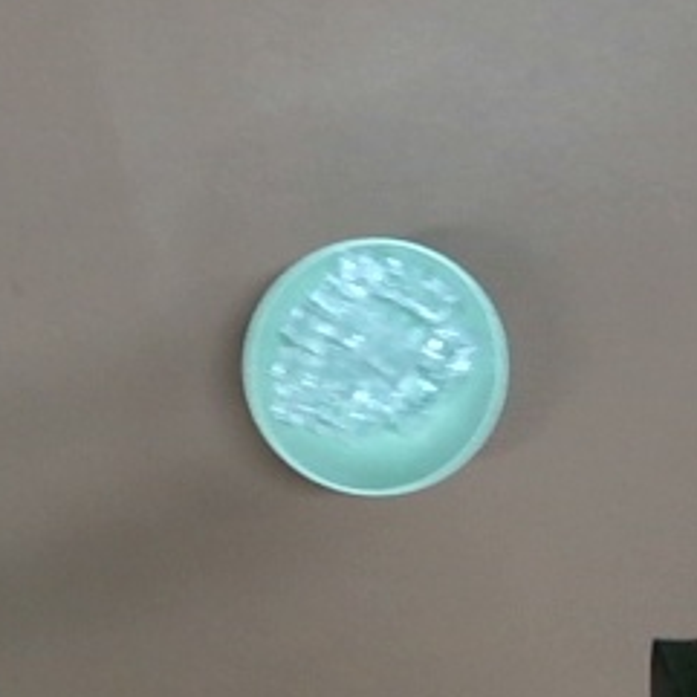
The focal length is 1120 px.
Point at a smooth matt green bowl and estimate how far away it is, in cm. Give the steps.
Location: (380, 467)
Opposite edges: (244, 367), (507, 367)
Apparent span = 507 − 244 = 263 px
Physical span ≈ 13.6 cm
Distance from the camera = focal length × physical span ÷ apparent span = 1120 × 13.6 ÷ 263 = 57.9 cm
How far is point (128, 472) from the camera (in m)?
0.627
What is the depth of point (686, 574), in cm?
65.2
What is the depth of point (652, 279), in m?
0.640
